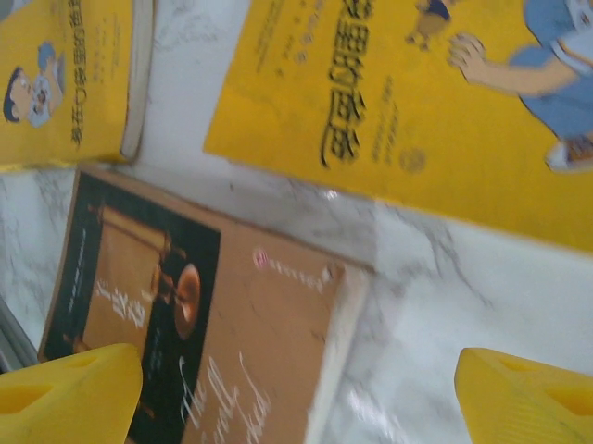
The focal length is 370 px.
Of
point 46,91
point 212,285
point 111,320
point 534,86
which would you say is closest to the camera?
point 534,86

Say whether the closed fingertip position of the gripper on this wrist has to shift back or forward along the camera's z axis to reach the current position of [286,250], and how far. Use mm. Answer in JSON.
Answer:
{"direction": "forward", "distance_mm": 52}

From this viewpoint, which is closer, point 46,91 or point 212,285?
point 212,285

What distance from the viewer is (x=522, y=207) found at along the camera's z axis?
118mm

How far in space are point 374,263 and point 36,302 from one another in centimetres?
28.4

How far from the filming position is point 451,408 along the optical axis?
136mm

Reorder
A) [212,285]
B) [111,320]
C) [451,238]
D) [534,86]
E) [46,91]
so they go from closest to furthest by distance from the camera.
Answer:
[534,86]
[451,238]
[212,285]
[111,320]
[46,91]

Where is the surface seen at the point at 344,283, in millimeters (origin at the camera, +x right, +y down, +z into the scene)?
(17, 21, 133)

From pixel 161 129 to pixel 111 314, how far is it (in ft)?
0.394

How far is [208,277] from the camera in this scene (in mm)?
172

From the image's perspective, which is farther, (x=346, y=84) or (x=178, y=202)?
(x=178, y=202)

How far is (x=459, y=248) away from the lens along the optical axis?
5.54 inches

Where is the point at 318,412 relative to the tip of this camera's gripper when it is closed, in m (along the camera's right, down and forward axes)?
(0.009, 0.047, 0.068)

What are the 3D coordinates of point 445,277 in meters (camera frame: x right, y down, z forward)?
(0.058, 0.021, 0.142)

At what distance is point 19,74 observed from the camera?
12.44 inches

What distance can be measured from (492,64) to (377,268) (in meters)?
0.088

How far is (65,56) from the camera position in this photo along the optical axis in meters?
0.279

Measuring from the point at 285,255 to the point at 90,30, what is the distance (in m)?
0.243

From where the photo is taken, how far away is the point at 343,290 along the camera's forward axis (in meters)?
0.134

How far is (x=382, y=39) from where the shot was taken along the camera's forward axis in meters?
0.150

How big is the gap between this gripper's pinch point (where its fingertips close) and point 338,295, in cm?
4.3

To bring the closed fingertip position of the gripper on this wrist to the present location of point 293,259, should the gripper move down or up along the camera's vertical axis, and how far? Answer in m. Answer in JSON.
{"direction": "up", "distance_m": 0.023}

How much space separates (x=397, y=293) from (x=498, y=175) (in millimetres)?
60

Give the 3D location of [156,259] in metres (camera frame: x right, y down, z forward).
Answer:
(-0.075, 0.019, 0.196)

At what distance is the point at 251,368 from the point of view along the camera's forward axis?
159mm

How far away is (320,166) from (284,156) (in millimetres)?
19

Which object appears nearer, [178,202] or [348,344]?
[348,344]
